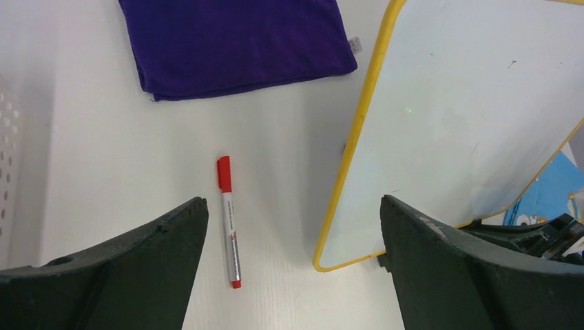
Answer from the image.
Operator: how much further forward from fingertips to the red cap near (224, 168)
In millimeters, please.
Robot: 129
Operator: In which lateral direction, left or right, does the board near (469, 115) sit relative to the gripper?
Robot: right
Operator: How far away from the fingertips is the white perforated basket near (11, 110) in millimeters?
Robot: 276
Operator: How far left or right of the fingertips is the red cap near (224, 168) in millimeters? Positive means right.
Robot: -78
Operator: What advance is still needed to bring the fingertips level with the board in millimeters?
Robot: 113
